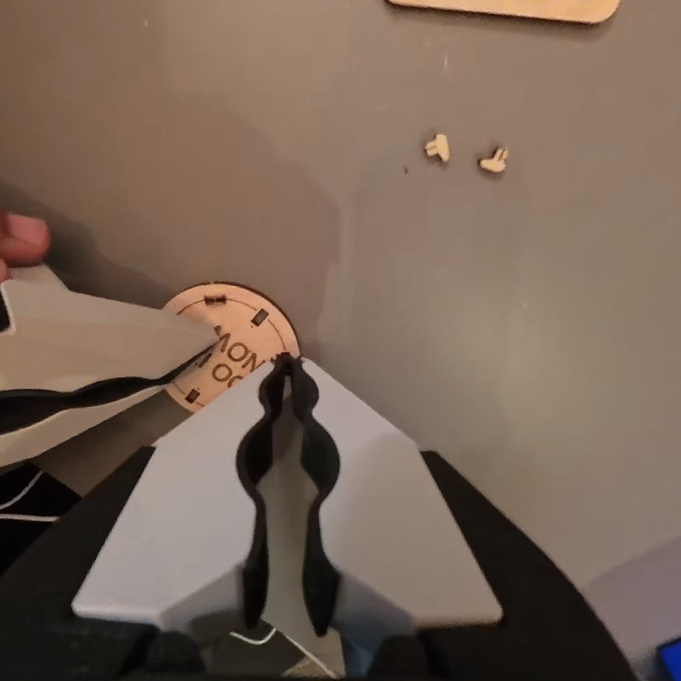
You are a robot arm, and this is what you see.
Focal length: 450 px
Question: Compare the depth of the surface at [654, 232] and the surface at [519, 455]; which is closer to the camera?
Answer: the surface at [654, 232]

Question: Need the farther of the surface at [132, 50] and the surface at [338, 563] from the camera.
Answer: the surface at [132, 50]

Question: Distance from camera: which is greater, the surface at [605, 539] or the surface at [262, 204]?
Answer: the surface at [605, 539]

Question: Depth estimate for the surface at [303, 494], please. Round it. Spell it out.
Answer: seven inches

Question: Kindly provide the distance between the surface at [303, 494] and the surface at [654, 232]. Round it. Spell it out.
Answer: six inches

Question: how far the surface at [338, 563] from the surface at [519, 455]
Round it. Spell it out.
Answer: five inches

